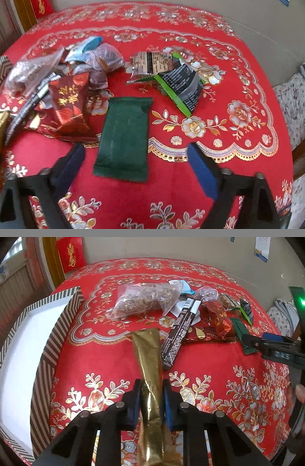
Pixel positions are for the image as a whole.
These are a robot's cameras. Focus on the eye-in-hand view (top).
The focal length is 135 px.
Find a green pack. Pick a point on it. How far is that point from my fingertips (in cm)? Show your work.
Where the fingertips would meet: at (137, 142), depth ≈ 12.9 cm
Green pack: at (124, 139), depth ≈ 13.0 cm
Ahead = object depth - fingertip depth = 13.0 - 12.9 = 0.1 cm
Right of the fingertips ≈ -1.2 cm
Down from the fingertips ≈ -0.3 cm
Distance = √(ahead² + right² + down²) = √(0.1² + (-1.2)² + (-0.3)²) = 1.2 cm
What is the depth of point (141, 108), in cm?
14.7
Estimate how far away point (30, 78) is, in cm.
15.5
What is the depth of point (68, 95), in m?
0.135
